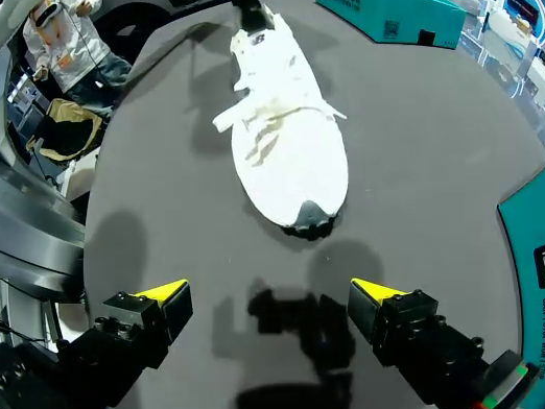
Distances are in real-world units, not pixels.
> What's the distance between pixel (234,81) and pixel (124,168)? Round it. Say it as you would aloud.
Twenty-four centimetres.
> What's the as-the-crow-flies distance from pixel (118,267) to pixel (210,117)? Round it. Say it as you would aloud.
Twenty-six centimetres.
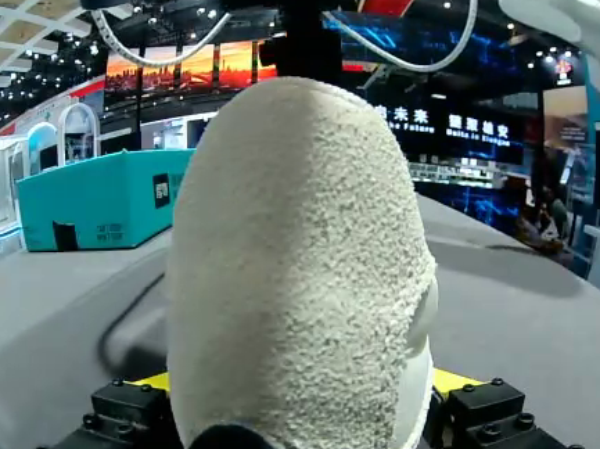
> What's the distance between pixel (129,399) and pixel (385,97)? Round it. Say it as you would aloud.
Two hundred sixty-three centimetres.
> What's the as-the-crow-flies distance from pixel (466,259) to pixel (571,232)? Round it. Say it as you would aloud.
Three hundred thirty-one centimetres.
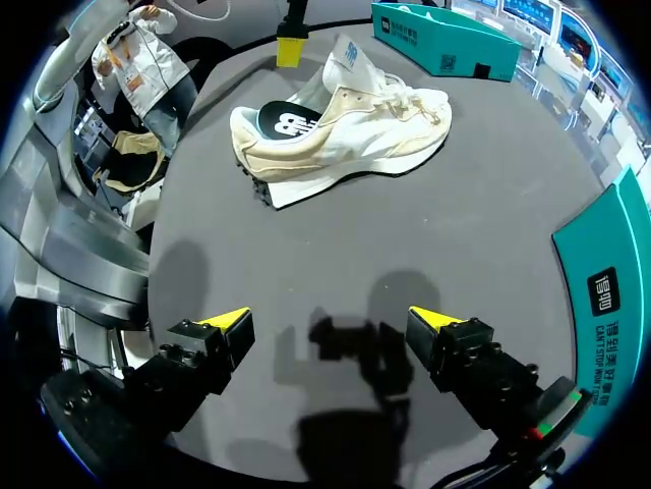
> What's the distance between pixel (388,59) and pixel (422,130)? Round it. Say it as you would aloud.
Thirty-seven centimetres.
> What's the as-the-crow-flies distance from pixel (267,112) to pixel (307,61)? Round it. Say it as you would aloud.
Forty-two centimetres.
